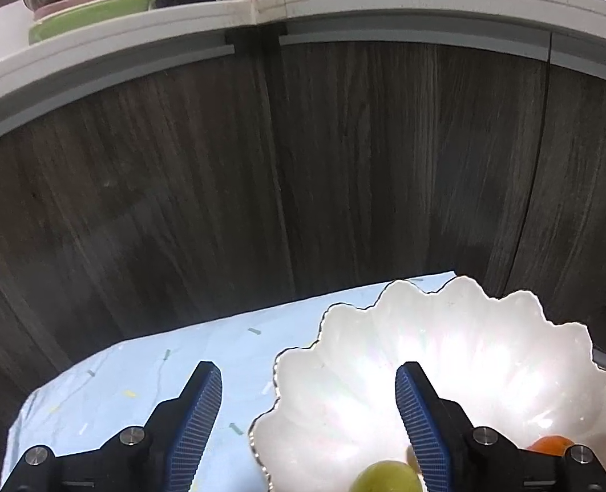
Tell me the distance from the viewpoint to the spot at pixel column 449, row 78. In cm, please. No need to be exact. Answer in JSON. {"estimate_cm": 31}
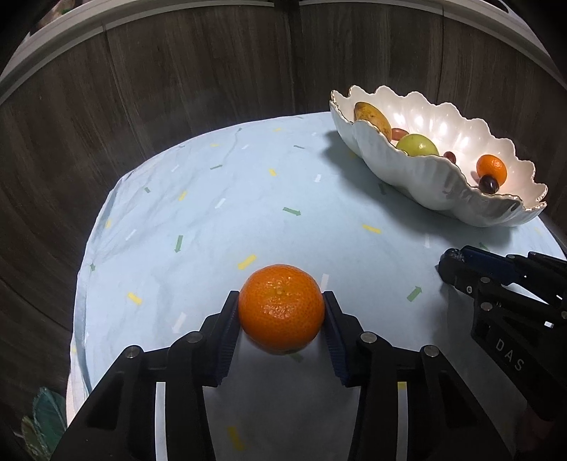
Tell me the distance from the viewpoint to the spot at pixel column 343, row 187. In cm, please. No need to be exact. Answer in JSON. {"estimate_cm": 20}
